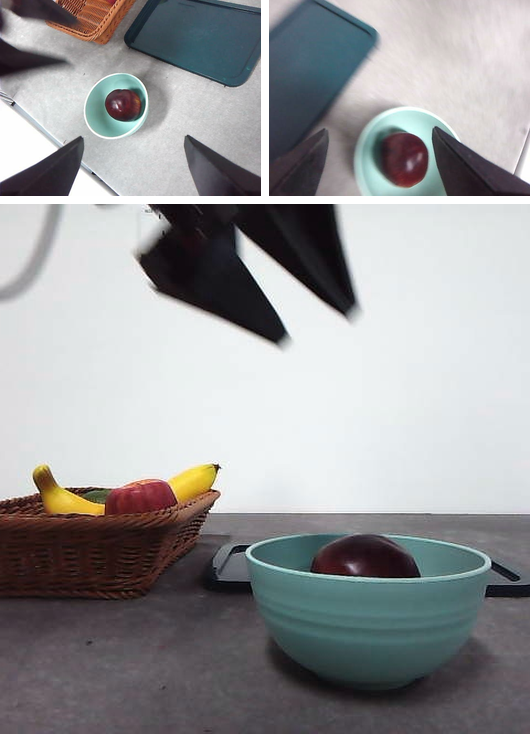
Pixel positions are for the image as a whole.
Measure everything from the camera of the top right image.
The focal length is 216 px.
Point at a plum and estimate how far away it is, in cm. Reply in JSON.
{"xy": [405, 159], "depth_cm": 23.0}
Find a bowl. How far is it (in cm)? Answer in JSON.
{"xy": [366, 158], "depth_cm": 27.0}
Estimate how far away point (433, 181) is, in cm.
26.3
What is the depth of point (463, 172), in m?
0.085
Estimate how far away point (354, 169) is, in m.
0.280
